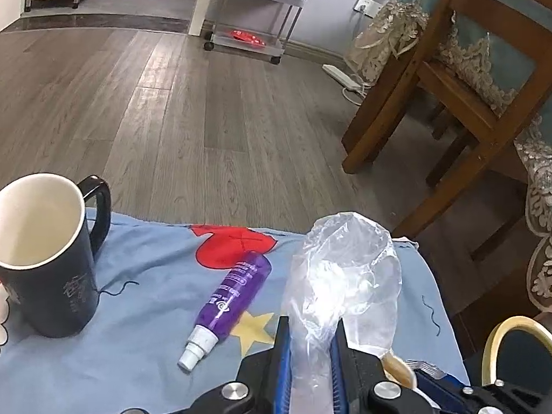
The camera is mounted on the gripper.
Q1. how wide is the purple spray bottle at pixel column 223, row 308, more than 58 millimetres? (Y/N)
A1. N

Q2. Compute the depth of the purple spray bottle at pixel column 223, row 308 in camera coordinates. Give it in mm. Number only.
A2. 274

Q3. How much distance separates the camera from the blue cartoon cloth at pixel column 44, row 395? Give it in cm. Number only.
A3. 17.7

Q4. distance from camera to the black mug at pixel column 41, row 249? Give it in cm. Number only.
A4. 20.0

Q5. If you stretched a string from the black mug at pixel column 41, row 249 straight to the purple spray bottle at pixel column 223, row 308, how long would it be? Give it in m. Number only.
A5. 0.167

